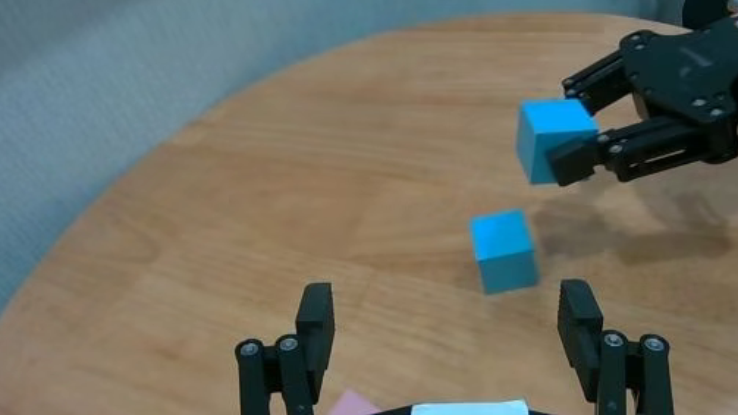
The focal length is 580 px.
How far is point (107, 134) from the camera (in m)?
0.487
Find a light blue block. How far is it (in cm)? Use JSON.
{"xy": [502, 245], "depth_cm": 30.3}
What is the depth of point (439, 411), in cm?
11.1
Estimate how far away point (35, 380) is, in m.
0.346
